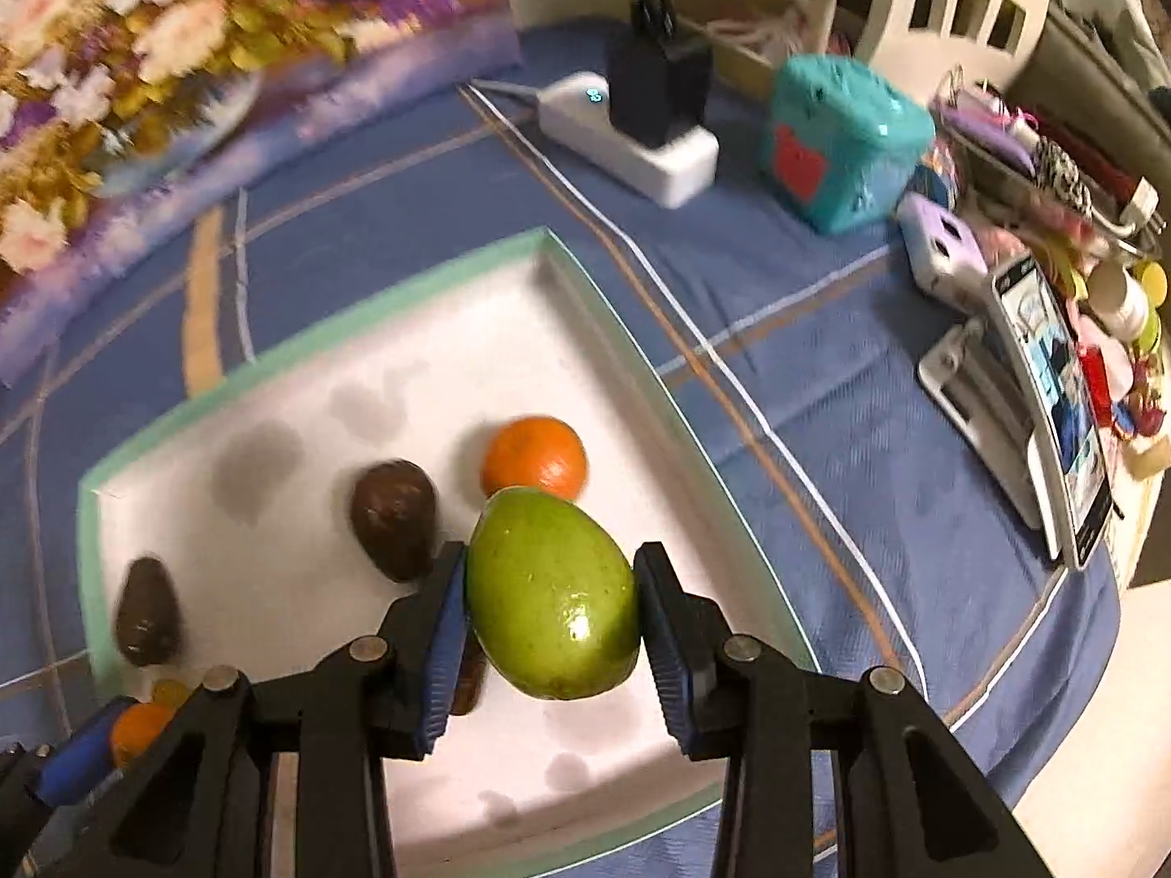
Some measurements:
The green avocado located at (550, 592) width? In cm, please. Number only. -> 3.8
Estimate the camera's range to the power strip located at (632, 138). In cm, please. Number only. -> 24.5
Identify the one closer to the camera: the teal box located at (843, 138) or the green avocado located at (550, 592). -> green avocado
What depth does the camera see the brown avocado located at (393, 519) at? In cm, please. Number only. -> 17.1
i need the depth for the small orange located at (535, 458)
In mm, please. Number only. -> 170
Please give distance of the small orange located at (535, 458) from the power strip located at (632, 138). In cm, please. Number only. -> 19.6
